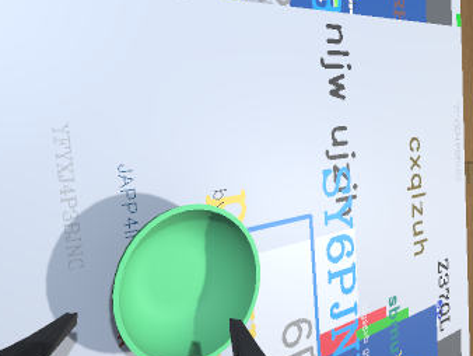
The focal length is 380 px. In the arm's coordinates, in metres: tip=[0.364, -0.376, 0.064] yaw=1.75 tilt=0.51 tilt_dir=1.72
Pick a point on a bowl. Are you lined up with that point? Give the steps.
Bowl: at (185, 285)
Spot straight below the gripper: (118, 285)
Offset right in the image ≈ 0.047 m
Offset up in the image ≈ -0.011 m
Image right, in the arm's axes = (cos(yaw), sin(yaw)) = (cos(1.75), sin(1.75)) = (-0.178, 0.984)
Image up, in the arm's axes = (-sin(yaw), cos(yaw)) = (-0.984, -0.178)
Move = offset right · image right + offset up · image up = 0.047 · (-0.178, 0.984) + (-0.011) · (-0.984, -0.178) = (0.002, 0.048) m
Target = tip + move = (0.364, -0.376) + (0.002, 0.048) = (0.366, -0.328) m
Length of the move = √(0.002² + 0.048²) = 0.048 m
Lined up (within 0.02 m)? 0.048 ≥ 0.02, so no
